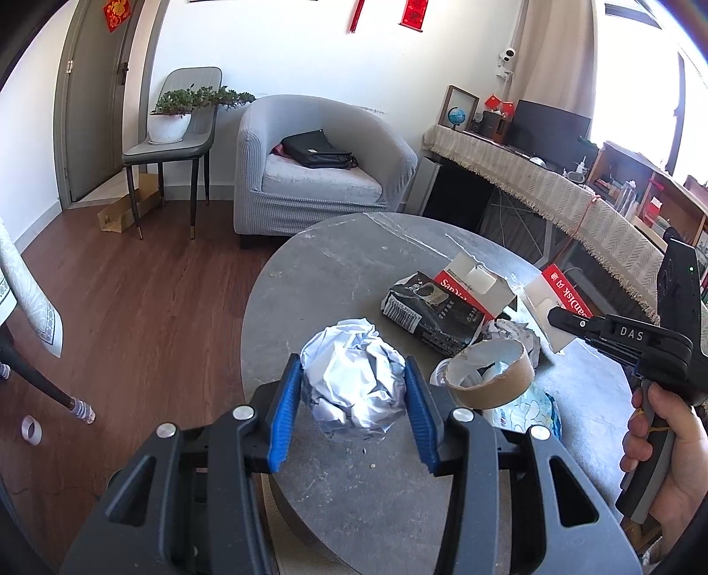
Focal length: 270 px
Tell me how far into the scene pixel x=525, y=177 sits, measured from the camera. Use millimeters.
885 mm

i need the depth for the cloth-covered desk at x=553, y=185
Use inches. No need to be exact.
30 in

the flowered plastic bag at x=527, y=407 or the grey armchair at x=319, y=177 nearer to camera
the flowered plastic bag

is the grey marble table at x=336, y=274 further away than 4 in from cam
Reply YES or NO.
YES

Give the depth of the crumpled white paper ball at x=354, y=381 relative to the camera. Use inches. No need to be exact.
4 in

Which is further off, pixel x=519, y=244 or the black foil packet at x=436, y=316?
pixel x=519, y=244

